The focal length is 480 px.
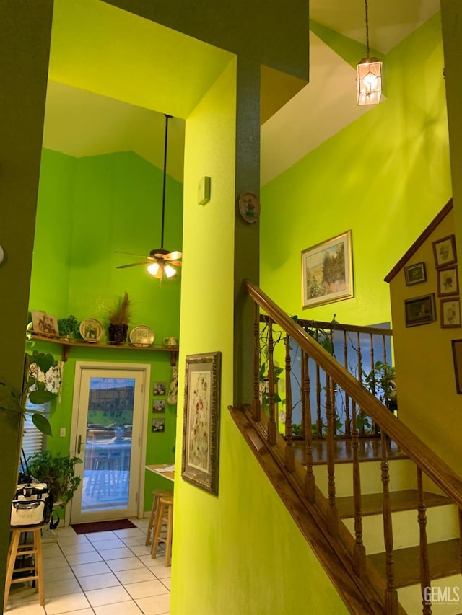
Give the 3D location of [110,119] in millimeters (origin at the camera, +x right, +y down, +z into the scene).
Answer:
(-1672, -2621, 6676)

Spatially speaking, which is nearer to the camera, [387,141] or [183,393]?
[183,393]

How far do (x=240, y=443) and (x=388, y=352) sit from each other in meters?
3.33

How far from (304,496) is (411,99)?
4.65m

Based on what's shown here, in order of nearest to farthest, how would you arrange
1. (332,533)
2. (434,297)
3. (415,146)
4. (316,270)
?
(332,533)
(434,297)
(415,146)
(316,270)

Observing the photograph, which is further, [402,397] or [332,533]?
[402,397]

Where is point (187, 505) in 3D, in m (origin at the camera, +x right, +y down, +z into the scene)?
(-0.30, 1.36, 3.30)

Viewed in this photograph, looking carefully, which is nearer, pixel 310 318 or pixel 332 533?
pixel 332 533

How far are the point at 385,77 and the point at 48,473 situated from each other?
6.31 meters

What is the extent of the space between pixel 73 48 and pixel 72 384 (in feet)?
16.4

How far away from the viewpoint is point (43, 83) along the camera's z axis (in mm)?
2369

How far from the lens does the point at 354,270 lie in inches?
230

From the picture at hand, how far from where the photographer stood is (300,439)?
3697 millimetres

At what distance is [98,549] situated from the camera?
5797 mm

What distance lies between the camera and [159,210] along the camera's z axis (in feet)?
26.7

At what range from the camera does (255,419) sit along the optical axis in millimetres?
2764

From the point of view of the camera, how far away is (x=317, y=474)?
2.66m

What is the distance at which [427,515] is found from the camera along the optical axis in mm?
2734

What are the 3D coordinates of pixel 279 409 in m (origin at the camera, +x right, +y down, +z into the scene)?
(0.68, 1.42, 6.70)

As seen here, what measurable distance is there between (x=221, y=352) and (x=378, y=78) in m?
3.07

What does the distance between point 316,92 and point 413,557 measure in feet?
17.6

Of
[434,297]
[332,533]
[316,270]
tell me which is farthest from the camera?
[316,270]

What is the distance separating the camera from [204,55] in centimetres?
317
